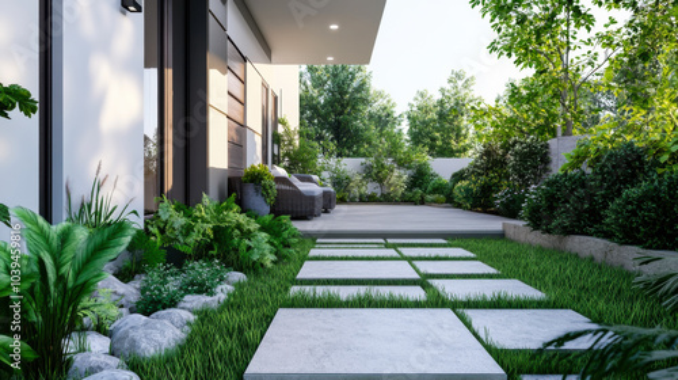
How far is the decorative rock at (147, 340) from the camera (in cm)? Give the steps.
Endpoints: (110, 339), (185, 334)
Real size ≈ 26.4 cm
Size in pixels = √((185 - 110)² + (339 - 334)²) = 75 px
Focal length ≈ 440 px
Depth = focal length · real size / size in pixels = 440 · 26.4 / 75 = 154.9 cm
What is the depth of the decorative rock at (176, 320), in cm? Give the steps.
Endpoints: (152, 314), (189, 330)
Real size ≈ 17.0 cm
Size in pixels = √((189 - 152)² + (330 - 314)²) = 40 px
Depth = focal length · real size / size in pixels = 440 · 17.0 / 40 = 187.0 cm
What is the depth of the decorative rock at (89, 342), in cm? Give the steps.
Endpoints: (62, 343), (110, 342)
Real size ≈ 16.9 cm
Size in pixels = √((110 - 62)² + (343 - 342)²) = 48 px
Depth = focal length · real size / size in pixels = 440 · 16.9 / 48 = 154.9 cm
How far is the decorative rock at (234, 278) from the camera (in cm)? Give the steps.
Endpoints: (224, 281), (246, 276)
Real size ≈ 13.8 cm
Size in pixels = √((246 - 224)² + (281 - 276)²) = 23 px
Depth = focal length · real size / size in pixels = 440 · 13.8 / 23 = 264.0 cm
